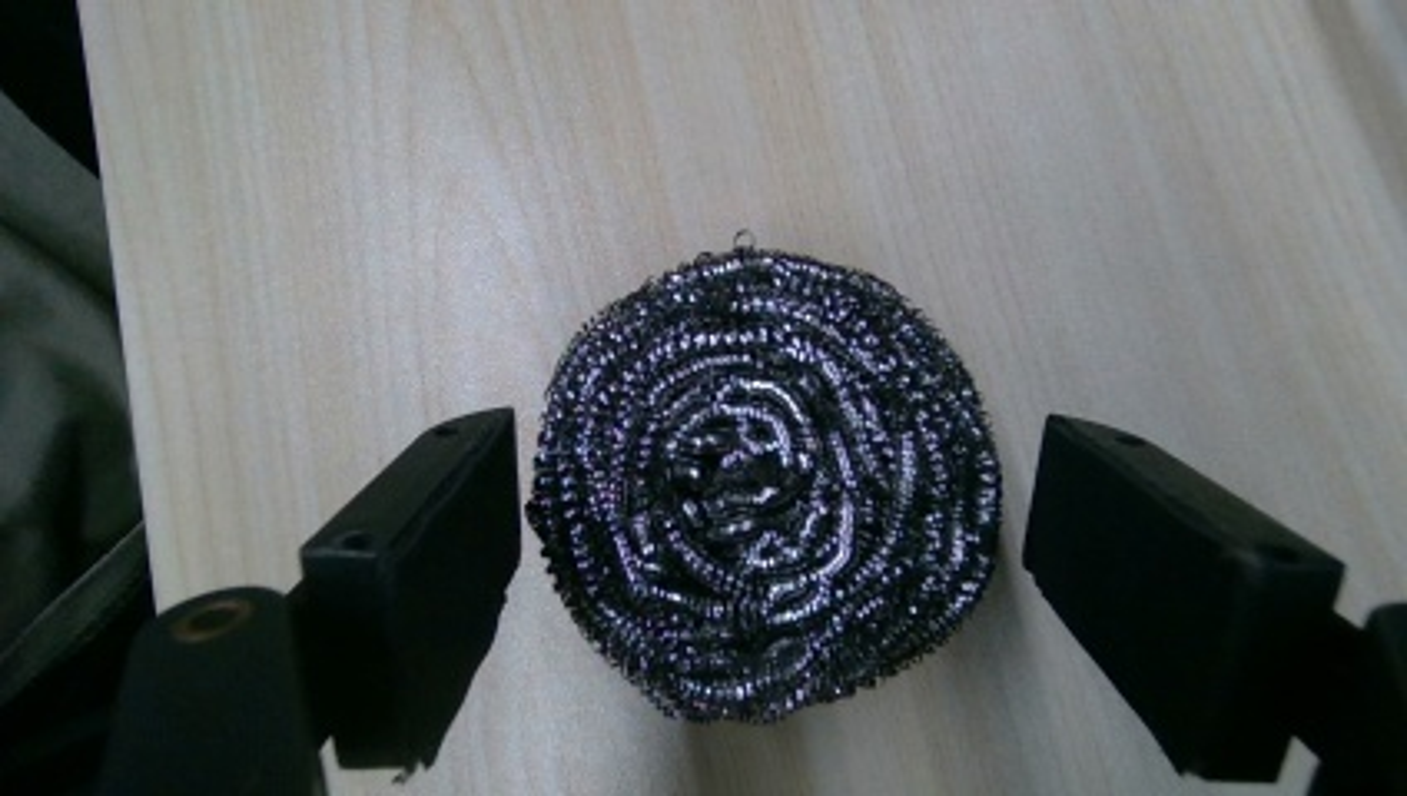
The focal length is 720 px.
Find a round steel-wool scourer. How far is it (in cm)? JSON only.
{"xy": [764, 505], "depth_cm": 8.1}
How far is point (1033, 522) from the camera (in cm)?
9.2
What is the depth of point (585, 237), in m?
0.129
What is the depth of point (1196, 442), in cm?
11.4
